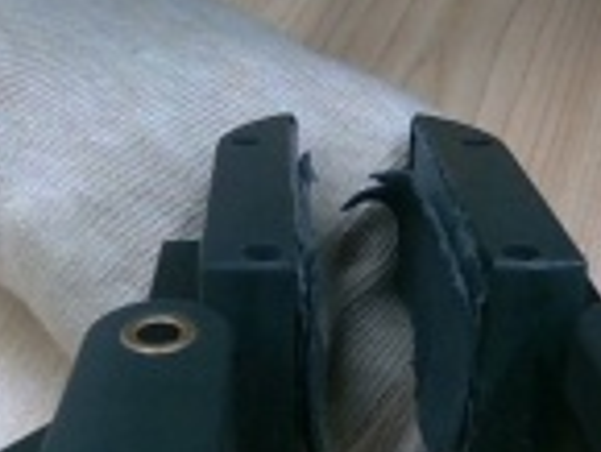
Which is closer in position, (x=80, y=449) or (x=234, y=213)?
(x=80, y=449)

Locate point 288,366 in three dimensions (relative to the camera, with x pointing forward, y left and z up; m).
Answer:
(0.077, 0.001, -0.012)

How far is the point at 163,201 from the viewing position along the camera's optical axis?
3.99 inches

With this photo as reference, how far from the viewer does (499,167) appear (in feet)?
0.306

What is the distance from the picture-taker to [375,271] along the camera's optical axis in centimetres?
9.9

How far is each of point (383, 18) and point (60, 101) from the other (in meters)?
0.078

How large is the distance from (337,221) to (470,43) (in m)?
0.073

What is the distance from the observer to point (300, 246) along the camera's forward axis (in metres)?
0.082

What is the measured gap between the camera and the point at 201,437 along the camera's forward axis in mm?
61

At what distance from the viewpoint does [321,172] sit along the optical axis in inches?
4.10

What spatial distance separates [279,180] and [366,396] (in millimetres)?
24

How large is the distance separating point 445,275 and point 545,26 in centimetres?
9.3

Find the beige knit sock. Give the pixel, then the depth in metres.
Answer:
(55, 130), 0.101 metres

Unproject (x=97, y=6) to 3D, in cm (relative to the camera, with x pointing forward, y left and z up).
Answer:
(10.9, 2.5, 2.7)

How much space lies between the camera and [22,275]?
0.103 meters

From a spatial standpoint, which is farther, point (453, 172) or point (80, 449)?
point (453, 172)

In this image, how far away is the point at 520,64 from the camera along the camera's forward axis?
0.157m

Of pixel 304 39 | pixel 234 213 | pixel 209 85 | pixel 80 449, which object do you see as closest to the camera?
pixel 80 449
